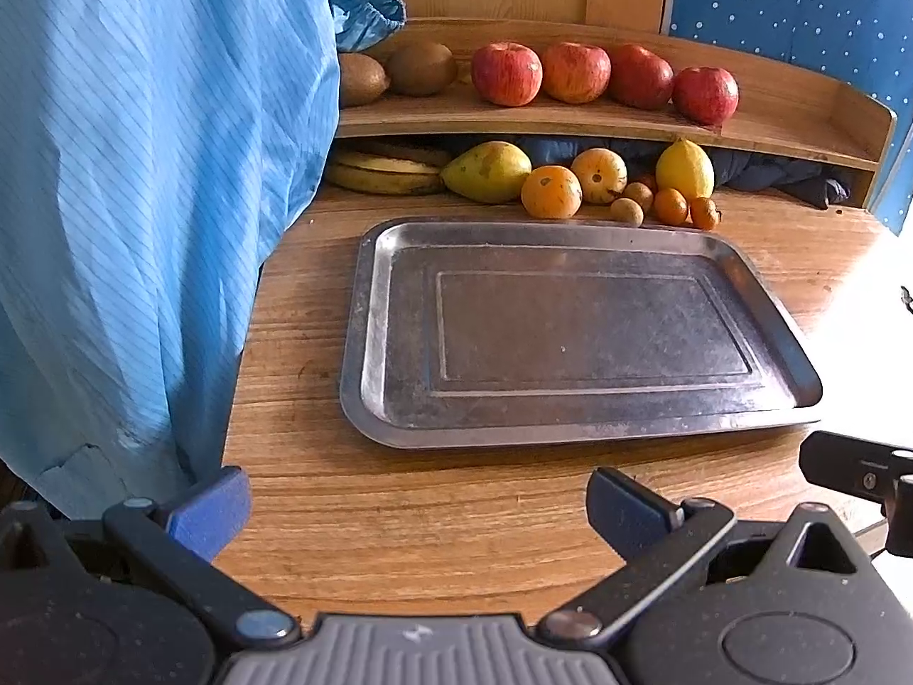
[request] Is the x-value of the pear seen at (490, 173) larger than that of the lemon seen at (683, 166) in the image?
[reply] No.
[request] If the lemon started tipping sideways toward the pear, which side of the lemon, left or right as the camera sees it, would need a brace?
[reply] Left.
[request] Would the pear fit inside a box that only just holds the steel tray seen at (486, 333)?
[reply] Yes.
